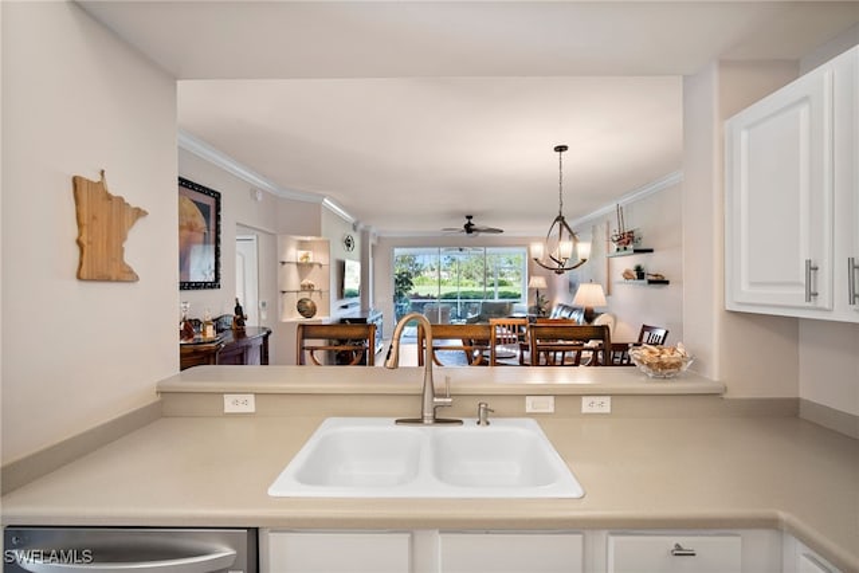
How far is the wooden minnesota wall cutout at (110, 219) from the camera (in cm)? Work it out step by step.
Opposite edges: (102, 169), (108, 282)
True size ≈ 36.2 cm
Size in pixels = √((108 - 102)² + (282 - 169)²) = 113 px
Focal length ≈ 410 px
Distance = focal length · true size / size in pixels = 410 · 36.2 / 113 = 131.3 cm
